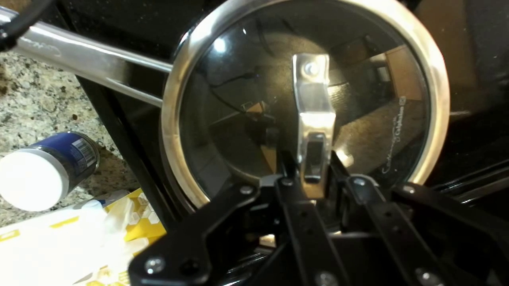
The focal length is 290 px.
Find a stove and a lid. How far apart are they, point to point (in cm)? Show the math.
Stove: pixel (144, 26), depth ≈ 28.0 cm
Lid: pixel (34, 179), depth ≈ 29.1 cm
Difference across the image ≈ 18.7 cm
Depth difference = 29.1 − 28.0 = 1.1 cm
Total distance = √(difference across the image² + depth difference²) = √(18.7² + 1.1²) = 18.7 cm
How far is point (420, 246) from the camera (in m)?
0.079
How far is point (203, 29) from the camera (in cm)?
16.5
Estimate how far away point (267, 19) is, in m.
0.166
